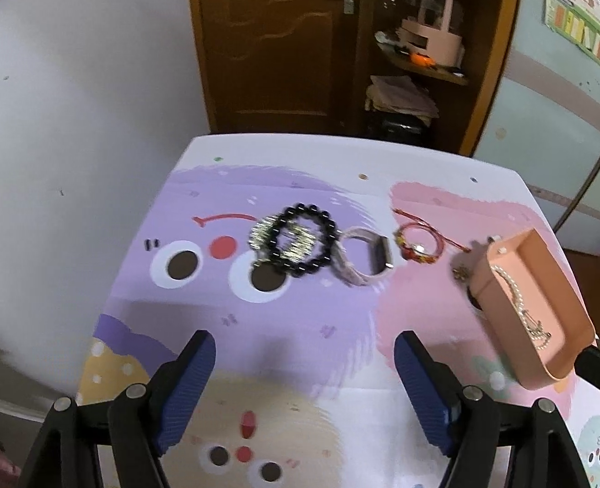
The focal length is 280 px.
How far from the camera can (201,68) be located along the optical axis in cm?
132.1

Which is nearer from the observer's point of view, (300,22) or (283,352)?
(283,352)

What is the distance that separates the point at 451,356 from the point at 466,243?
164 mm

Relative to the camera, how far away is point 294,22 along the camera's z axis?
1.12 meters

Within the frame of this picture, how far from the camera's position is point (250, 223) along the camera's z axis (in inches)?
13.60

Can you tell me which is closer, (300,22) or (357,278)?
(357,278)

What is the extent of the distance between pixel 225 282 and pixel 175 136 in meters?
1.25

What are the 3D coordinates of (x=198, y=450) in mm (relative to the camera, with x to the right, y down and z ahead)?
(-88, 174, 182)

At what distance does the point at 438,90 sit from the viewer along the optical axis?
103.4 centimetres

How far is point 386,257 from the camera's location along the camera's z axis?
0.29 metres

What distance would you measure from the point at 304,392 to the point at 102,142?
3.234 feet

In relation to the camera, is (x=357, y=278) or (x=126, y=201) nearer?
(x=357, y=278)

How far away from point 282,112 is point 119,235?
1143 mm

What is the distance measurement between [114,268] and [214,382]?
0.93 m

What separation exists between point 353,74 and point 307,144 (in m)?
1.18

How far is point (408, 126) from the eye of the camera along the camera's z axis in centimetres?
110.2

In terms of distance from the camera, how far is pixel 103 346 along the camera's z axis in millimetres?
236

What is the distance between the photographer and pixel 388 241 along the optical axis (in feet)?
0.98

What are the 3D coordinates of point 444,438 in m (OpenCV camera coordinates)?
(0.042, 0.055, 0.059)

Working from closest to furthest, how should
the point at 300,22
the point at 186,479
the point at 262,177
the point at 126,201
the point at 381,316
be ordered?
1. the point at 186,479
2. the point at 381,316
3. the point at 262,177
4. the point at 126,201
5. the point at 300,22

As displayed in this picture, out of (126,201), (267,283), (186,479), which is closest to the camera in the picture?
(186,479)

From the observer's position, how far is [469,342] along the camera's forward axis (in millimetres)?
244

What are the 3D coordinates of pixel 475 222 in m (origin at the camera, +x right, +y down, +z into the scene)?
(0.258, -0.036, 0.358)
